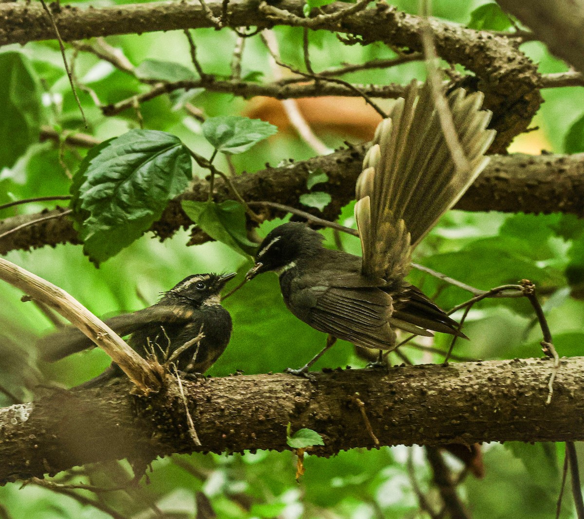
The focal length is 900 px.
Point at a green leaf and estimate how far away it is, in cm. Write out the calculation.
Pixel: (126, 188)
Endpoints: (83, 251), (172, 135)
Apparent size = √((172 − 83)² + (251 − 135)²) = 146 px
Physical size ≈ 7.5 cm
Distance = focal length × physical size / apparent size = 900 × 7.5 / 146 = 46.2 cm
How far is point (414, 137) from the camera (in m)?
0.438
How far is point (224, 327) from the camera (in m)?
0.464
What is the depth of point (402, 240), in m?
0.452
